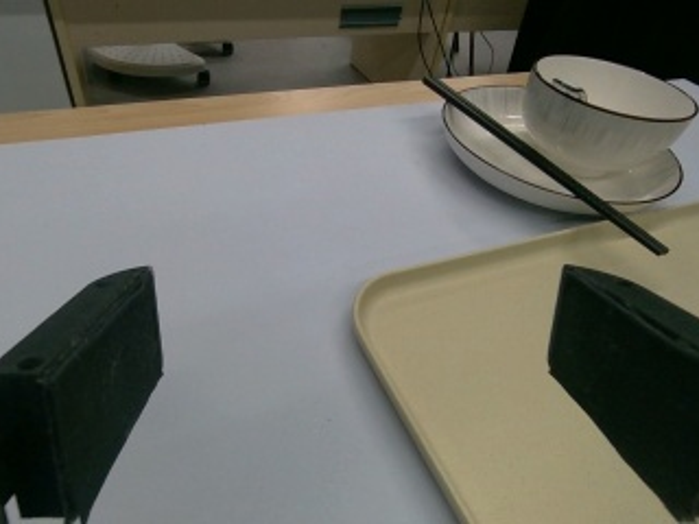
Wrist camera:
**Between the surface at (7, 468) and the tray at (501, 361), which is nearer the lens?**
surface at (7, 468)

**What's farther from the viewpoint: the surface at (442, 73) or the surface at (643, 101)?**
surface at (442, 73)

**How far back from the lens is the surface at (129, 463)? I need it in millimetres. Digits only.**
180

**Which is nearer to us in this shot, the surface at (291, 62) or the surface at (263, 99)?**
surface at (263, 99)

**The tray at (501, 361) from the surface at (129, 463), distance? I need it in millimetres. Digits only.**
179

